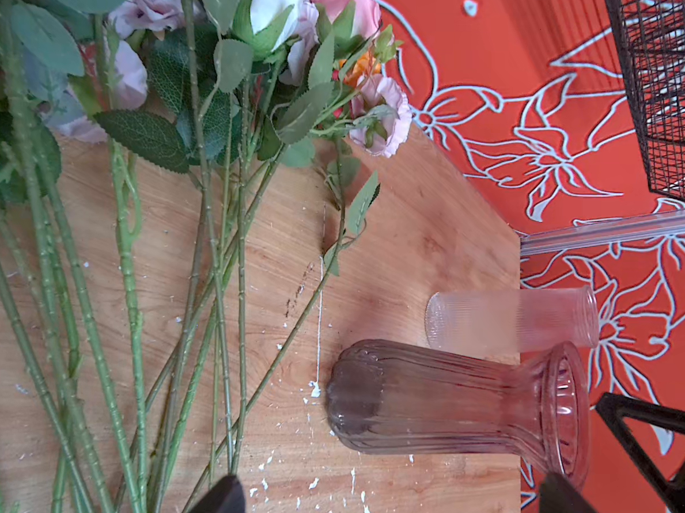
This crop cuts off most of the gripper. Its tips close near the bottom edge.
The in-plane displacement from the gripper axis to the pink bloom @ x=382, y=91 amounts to 2 millimetres to the left and 66 millimetres up.
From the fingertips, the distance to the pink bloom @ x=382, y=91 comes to 353 millimetres.
